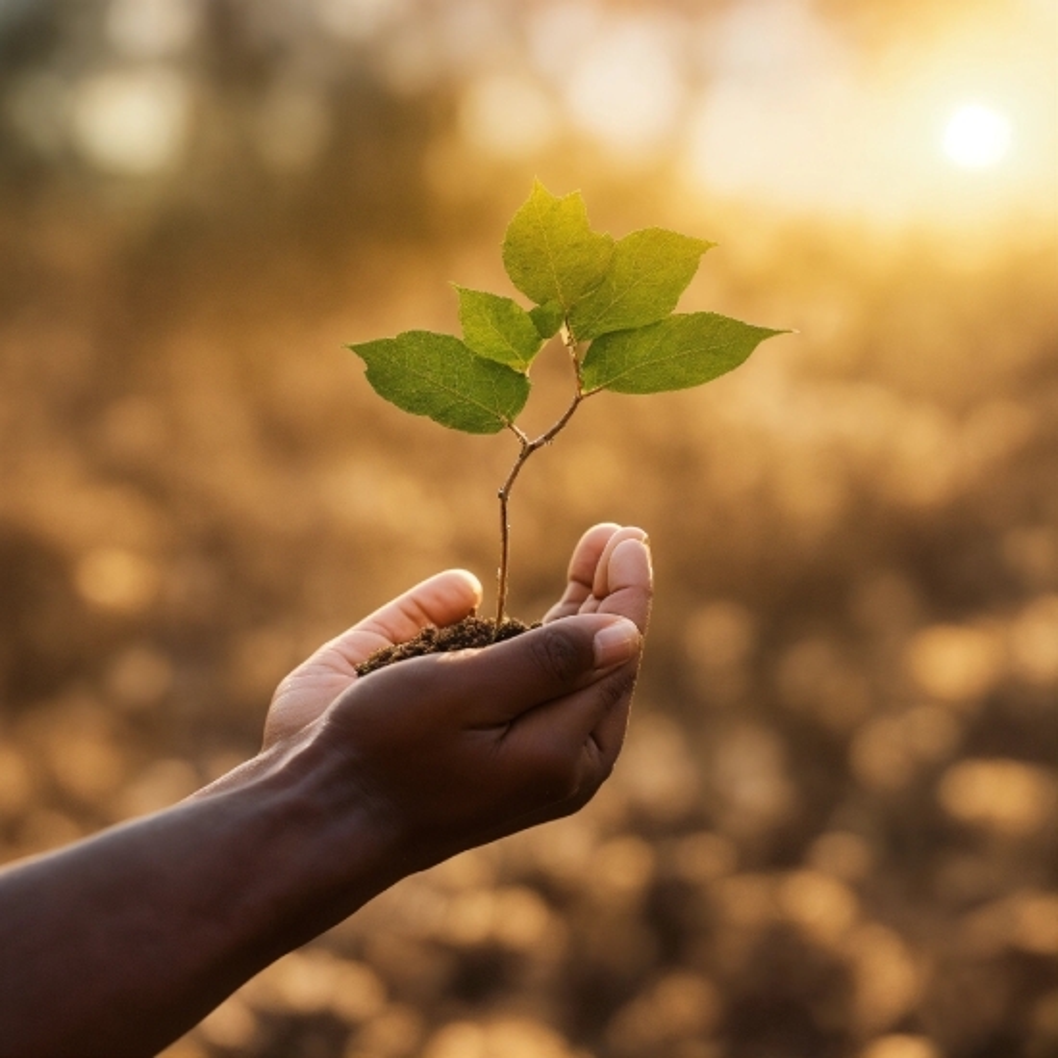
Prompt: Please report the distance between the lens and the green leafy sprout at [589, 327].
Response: 643 mm.

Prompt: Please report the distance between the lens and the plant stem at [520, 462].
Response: 663 mm.

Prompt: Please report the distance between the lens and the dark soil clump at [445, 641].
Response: 672 mm.

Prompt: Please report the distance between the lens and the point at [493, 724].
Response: 605 mm.

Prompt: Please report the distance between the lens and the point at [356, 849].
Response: 585 mm.

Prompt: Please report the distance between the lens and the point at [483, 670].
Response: 591 mm.

